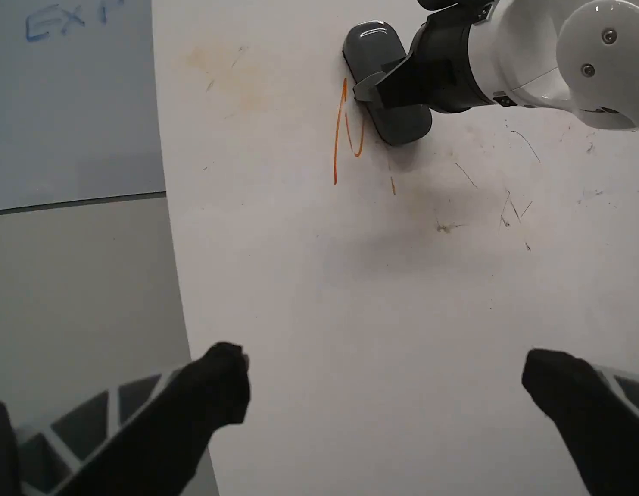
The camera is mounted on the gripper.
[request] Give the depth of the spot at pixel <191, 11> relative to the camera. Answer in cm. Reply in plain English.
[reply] Measured from the camera, the spot at pixel <191, 11> is 36.7 cm away.
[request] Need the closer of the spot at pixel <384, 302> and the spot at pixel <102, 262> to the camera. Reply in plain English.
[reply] When the spot at pixel <384, 302> and the spot at pixel <102, 262> are compared by distance to the camera, the closer is the spot at pixel <384, 302>.
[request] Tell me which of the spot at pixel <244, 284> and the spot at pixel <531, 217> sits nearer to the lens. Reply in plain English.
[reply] Weighing the spot at pixel <244, 284> against the spot at pixel <531, 217> for camera distance, the nearer is the spot at pixel <244, 284>.
